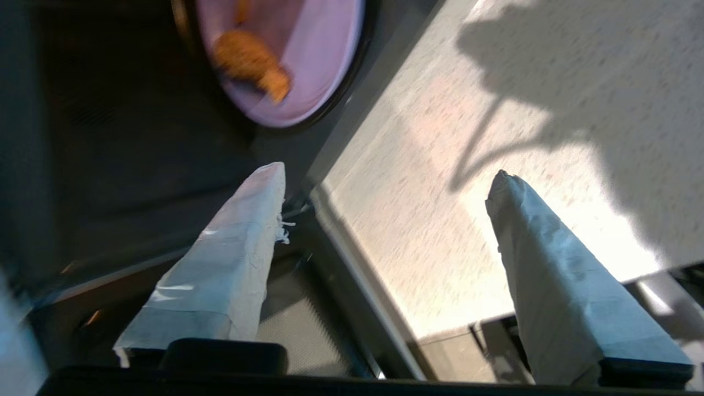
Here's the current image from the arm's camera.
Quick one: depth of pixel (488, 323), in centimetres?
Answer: 31.6 centimetres
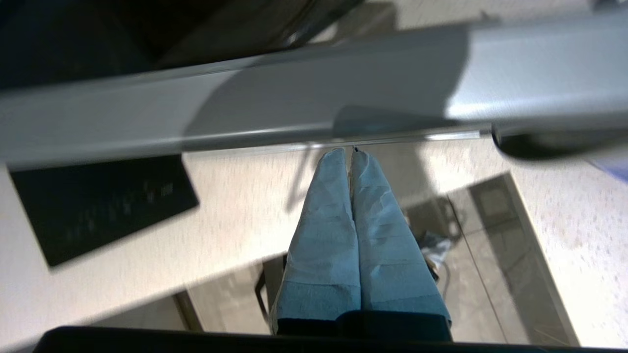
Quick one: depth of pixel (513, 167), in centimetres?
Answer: 34.5 centimetres
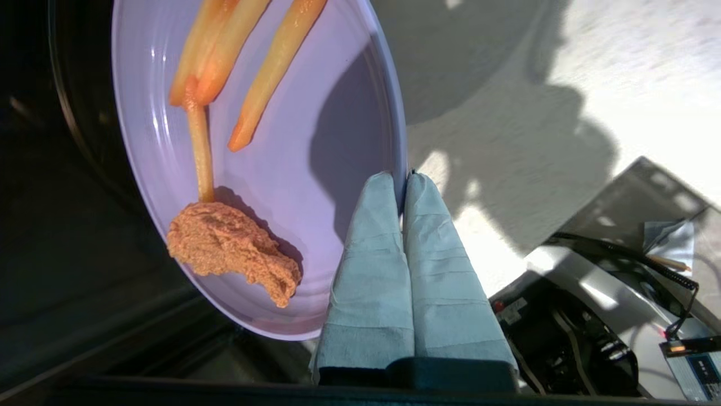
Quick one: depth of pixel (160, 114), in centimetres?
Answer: 21.0 centimetres
